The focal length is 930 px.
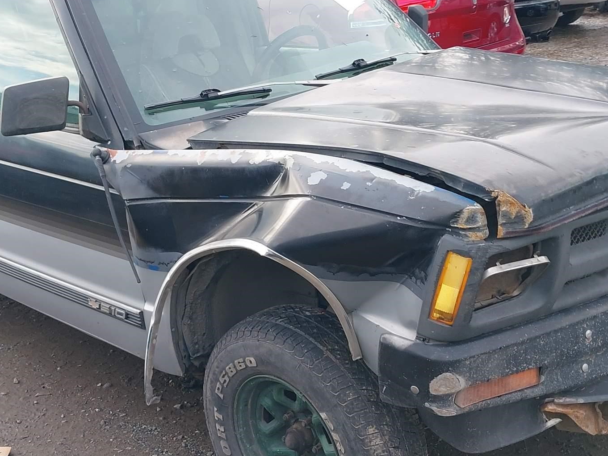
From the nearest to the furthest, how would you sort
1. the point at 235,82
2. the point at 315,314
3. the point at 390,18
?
1. the point at 315,314
2. the point at 235,82
3. the point at 390,18

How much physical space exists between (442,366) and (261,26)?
6.18 ft

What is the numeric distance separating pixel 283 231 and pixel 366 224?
0.30m

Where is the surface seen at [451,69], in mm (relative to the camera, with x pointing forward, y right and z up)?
(3684, 584, 627)

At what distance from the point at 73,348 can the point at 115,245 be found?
5.30 feet

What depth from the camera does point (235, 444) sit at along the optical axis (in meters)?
3.20

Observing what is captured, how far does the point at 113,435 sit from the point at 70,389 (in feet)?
1.82

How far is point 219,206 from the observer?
297cm

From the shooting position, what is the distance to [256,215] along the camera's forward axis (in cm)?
284

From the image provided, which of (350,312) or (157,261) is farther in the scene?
(157,261)

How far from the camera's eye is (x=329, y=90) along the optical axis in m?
3.49

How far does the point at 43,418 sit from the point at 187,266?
1.56 m

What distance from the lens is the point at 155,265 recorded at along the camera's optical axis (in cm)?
328

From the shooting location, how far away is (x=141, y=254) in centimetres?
332

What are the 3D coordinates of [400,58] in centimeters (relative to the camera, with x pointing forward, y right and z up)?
(395, 41, 72)

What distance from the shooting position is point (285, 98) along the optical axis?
11.5ft

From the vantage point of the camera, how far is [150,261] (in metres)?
3.30

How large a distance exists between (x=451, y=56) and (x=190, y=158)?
148 centimetres

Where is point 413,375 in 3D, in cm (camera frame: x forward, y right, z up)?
(248, 29, -39)

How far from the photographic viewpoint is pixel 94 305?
368cm

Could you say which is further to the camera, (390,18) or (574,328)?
(390,18)

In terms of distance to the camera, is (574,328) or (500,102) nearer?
(574,328)

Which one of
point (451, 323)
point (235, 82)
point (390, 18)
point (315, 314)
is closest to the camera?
point (451, 323)
